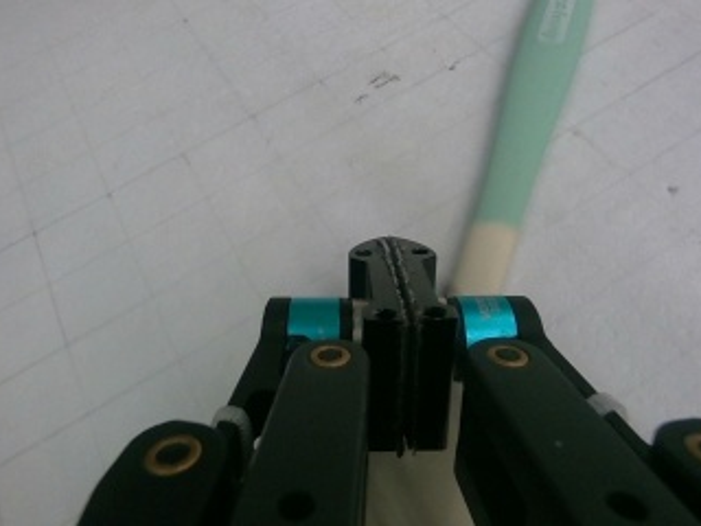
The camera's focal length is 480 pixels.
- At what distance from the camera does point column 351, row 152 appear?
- approximately 13.4 cm
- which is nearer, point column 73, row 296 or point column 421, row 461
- point column 421, row 461
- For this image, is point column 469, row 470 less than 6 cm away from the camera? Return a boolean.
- false
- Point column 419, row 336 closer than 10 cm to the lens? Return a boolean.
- true
